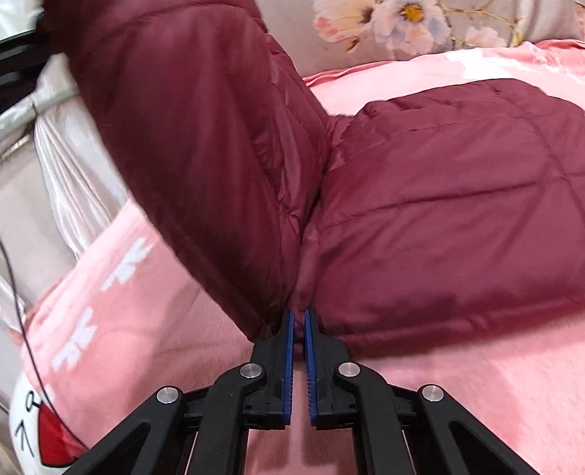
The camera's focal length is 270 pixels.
Measure the maroon quilted puffer jacket seen at <450, 186> to the pink blanket seen at <493, 372>, straight line.
(1) 0.10 m
(2) 0.21 m

1

Measure the point at <409, 200> to the point at <140, 305>, straight line.
(1) 0.25 m
(2) 0.13 m

1

Measure the point at <419, 203> to the point at <273, 357>, straight line.
(1) 0.17 m
(2) 0.11 m
(3) 0.07 m
(4) 0.04 m

2

Measure the point at <433, 351> to the point at <518, 286>, straight line.
(1) 0.05 m
(2) 0.02 m

1

Under 0.06 m from the camera, the maroon quilted puffer jacket seen at <450, 186>?
(1) No
(2) Yes

1

Determine whether the pink blanket seen at <493, 372> or the point at <433, 351> is closer to the camera.
(1) the point at <433, 351>
(2) the pink blanket seen at <493, 372>

2

how far away is the point at <419, 203> from the camera in this shot
(1) 0.04 m
(2) 0.07 m
(3) 0.25 m
(4) 0.14 m

4

Along the viewing direction, how far away is the point at <140, 305>?
(1) 0.05 m
(2) 0.11 m
(3) 0.23 m

3

